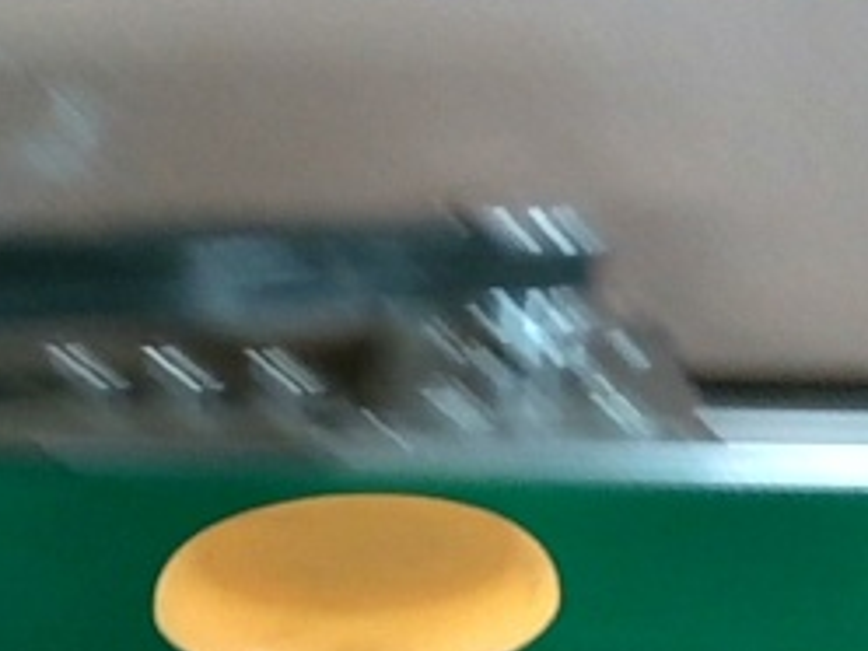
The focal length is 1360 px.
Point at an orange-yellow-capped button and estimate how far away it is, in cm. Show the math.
Location: (358, 600)
Edge pixels: (155, 600), (558, 600)
Size in the image = 558 - 155 = 403 px
Actual size ≈ 3.7 cm
Distance = focal length · actual size / size in the image = 1360 · 3.7 / 403 = 12.5 cm
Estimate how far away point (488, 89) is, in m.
0.240
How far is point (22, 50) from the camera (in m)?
0.238
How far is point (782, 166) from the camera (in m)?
0.244
